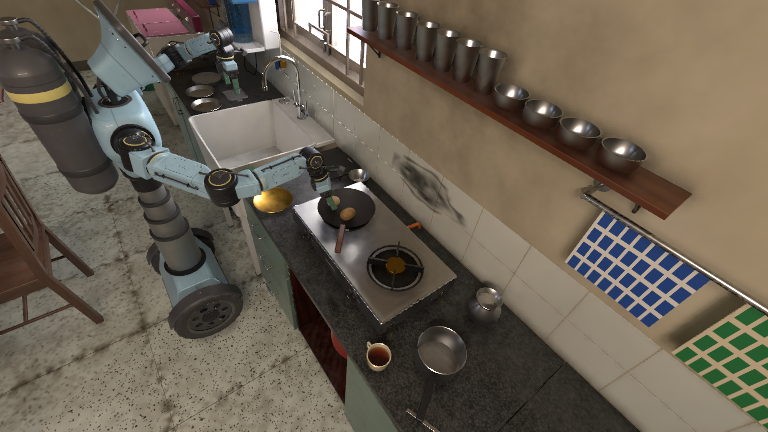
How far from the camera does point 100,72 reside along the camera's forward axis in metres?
1.09

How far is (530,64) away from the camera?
87.4cm

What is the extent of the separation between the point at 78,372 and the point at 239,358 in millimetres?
758

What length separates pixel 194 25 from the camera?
2893mm

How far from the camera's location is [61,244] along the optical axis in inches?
74.09

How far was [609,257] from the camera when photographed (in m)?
0.80

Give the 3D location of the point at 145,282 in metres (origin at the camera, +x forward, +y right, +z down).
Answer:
(2.102, -1.454, 0.405)

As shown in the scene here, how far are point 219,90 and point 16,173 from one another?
1.89 metres

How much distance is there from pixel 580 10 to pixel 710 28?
0.773 feet

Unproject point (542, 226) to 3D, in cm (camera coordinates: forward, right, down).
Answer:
(102.3, 47.0, 3.1)

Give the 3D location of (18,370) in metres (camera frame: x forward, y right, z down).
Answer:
(1.693, -1.795, 0.759)

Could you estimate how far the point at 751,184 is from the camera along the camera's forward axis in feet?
2.06

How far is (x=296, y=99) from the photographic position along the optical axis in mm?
2128

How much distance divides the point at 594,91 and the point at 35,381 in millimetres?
2573

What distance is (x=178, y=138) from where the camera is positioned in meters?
3.19

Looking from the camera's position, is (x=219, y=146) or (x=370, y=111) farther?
(x=219, y=146)

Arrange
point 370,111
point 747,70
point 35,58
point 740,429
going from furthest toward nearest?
point 370,111
point 35,58
point 740,429
point 747,70

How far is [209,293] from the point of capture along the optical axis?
170.0 centimetres

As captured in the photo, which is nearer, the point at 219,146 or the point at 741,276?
the point at 741,276

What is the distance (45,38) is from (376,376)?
1449 mm

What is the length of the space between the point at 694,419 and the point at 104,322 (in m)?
2.54

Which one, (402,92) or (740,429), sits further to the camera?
(402,92)

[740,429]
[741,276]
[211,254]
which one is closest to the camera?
[741,276]
